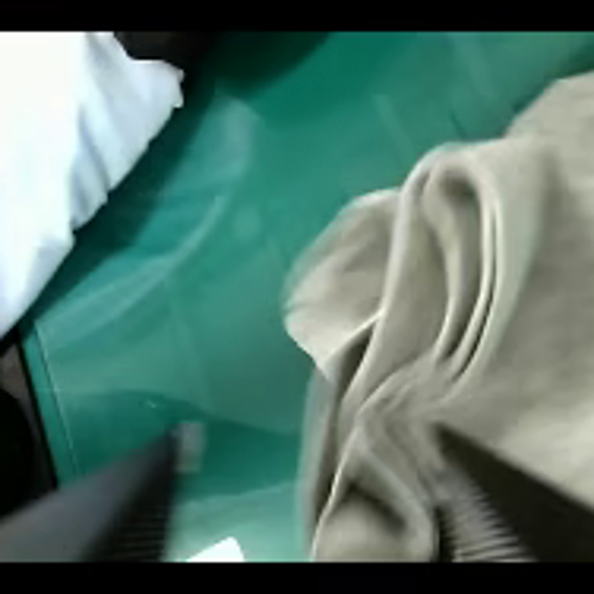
Looking at this photo, what's the depth of pixel 30,519 (millimetres)?
Around 111 mm.
Pixel 418,105 — depth (millimetres)?
Around 315 mm.
Answer this for the image: pixel 579,516 closer to the camera than pixel 270,64? Reply YES or NO.
YES.
distance camera pixel 52,440
(Unit: millimetres)
Around 447 mm.
